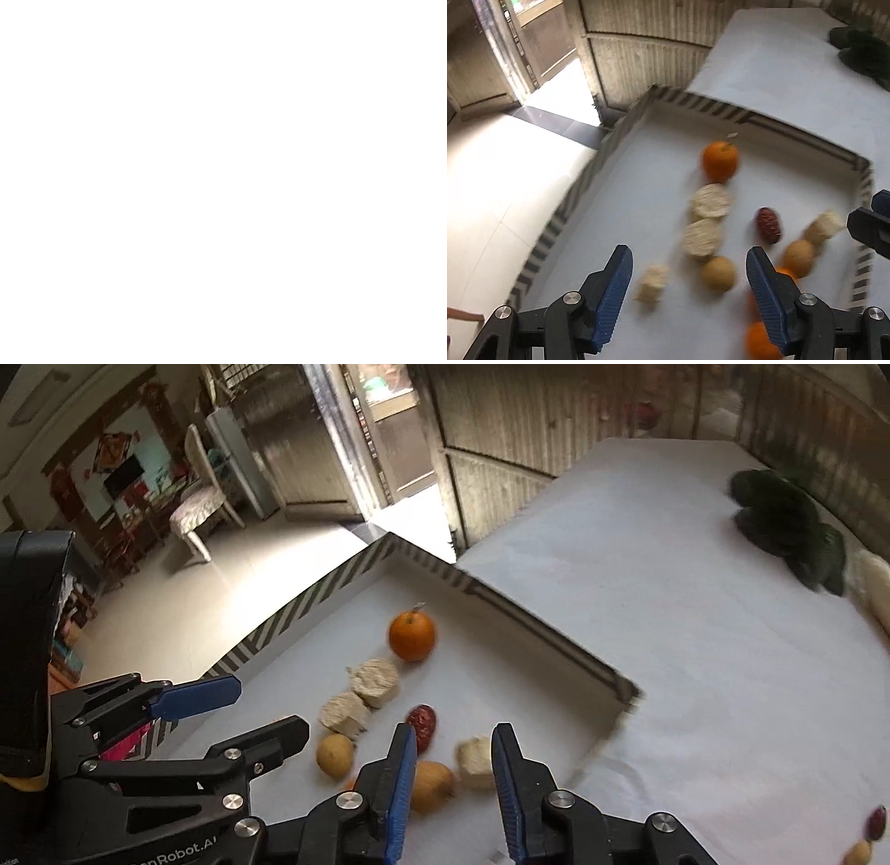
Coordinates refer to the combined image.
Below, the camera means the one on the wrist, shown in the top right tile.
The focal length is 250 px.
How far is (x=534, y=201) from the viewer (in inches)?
43.97

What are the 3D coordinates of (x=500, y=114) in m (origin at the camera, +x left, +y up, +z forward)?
(1.303, 0.516, 1.528)

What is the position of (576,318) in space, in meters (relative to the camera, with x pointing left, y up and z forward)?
(0.032, -0.046, 0.070)

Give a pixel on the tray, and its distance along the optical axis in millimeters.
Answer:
[703, 102], 217 millimeters

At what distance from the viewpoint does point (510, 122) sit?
4.785 ft

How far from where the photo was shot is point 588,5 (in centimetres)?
72.7

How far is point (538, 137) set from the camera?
135.0 cm

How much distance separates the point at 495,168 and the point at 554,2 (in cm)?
124.5

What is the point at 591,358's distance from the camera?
0.446 feet

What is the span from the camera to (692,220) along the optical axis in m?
0.182

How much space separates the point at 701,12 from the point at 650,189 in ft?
2.142

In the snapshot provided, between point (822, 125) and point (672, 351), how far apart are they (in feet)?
0.887

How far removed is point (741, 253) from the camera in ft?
0.560

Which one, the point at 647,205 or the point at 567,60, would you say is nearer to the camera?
the point at 647,205

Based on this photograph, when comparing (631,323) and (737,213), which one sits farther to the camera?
(737,213)

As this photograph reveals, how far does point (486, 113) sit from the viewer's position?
1.555 m

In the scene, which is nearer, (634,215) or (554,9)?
(634,215)

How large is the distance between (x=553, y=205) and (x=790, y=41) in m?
1.141
